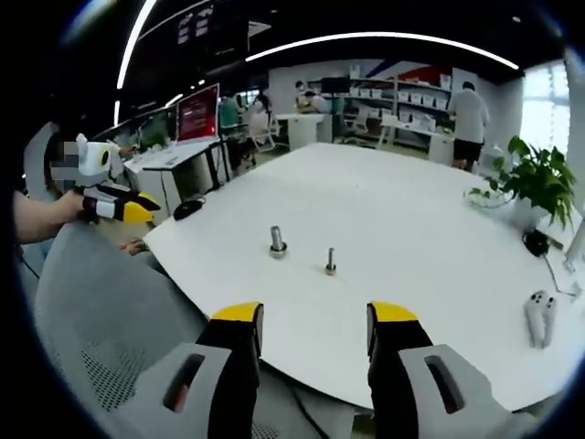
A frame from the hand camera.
Query: For pixel (422, 114) and pixel (442, 249), how much farther from the camera is the first in inches? Digits only.
Result: 129.0
Query: Say the depth of pixel (302, 356). I need it in inches. Digits only.
Result: 8.8
Query: Pixel (336, 305) nearer to the lens than pixel (445, 207)?
Result: Yes
Query: What's the z-distance of pixel (254, 367) from the camera in inches? Digits only.
Result: 2.8
Query: From the camera's point of view, is pixel (172, 196) more than 200 in away?
Result: No
